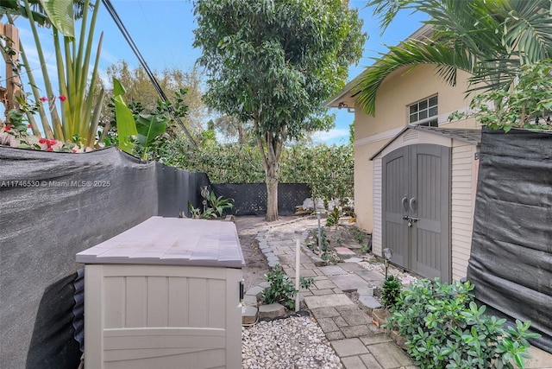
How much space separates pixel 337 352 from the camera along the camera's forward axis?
239cm

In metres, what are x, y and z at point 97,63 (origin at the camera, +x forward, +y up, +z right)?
(3.58, 1.61, -2.38)

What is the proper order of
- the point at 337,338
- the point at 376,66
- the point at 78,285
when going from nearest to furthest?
the point at 78,285
the point at 337,338
the point at 376,66

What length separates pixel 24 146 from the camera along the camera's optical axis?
210 cm

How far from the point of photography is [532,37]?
2.32m

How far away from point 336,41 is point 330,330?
7.86 meters

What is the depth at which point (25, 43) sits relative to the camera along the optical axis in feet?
11.1

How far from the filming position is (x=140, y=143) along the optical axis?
13.6 ft

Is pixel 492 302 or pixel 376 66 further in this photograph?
pixel 376 66

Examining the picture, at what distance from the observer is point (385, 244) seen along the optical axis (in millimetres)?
4883

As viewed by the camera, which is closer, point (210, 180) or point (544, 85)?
point (544, 85)

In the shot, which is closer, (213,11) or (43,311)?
(43,311)

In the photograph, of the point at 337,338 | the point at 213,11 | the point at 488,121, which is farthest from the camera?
the point at 213,11

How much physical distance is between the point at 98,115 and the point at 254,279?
10.6 feet

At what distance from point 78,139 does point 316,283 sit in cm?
355

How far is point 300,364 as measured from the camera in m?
2.27

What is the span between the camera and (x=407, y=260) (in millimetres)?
4309

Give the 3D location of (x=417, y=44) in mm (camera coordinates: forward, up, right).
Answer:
(3736, 1944, 1974)

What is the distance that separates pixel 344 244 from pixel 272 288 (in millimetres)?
3488

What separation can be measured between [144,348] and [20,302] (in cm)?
64

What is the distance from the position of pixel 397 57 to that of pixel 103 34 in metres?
4.18

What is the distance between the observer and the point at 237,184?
11.2 m

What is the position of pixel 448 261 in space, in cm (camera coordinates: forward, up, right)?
(358, -102, 230)
